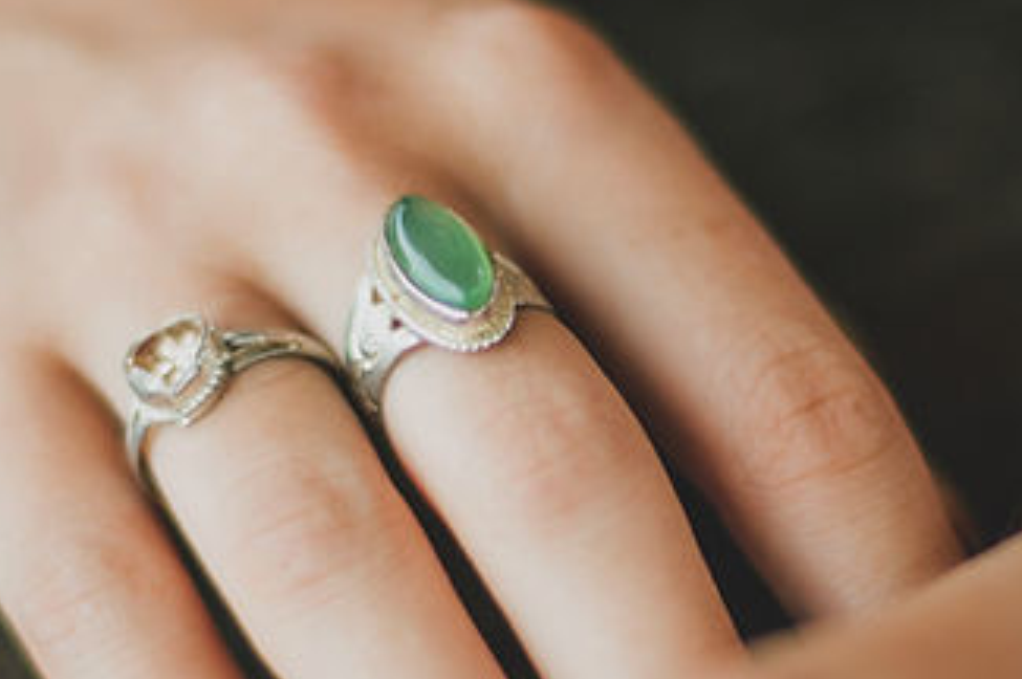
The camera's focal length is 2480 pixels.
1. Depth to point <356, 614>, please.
The depth is 0.229 m.
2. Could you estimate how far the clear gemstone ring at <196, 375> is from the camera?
Its depth is about 0.241 m.
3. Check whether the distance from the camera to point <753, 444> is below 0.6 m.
yep
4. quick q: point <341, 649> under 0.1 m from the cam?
nope
